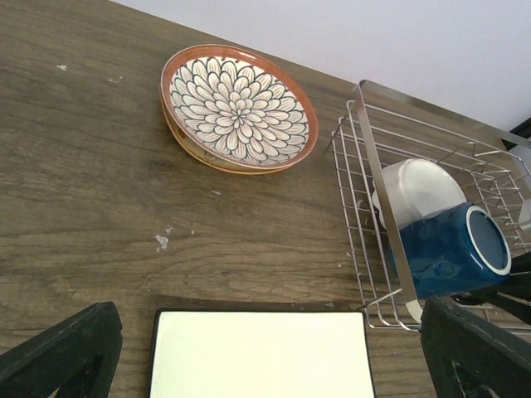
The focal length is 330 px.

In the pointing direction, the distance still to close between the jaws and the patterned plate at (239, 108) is 37.7 centimeters.
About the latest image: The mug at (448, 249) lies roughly 26.7 centimeters from the fingertips.
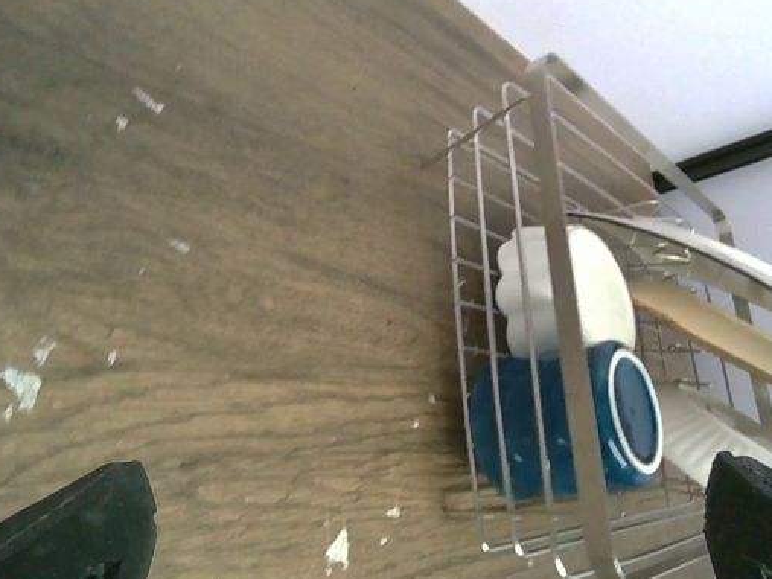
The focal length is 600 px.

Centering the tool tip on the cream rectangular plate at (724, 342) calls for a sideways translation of 22.9 centimeters right.
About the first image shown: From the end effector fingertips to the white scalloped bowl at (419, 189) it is 38.8 centimeters.
